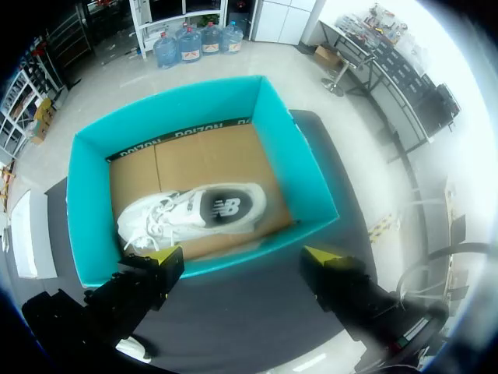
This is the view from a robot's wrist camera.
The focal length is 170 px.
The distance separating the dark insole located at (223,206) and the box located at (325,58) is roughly 279 cm.
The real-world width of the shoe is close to 7 cm.
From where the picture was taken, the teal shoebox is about 28 cm away.
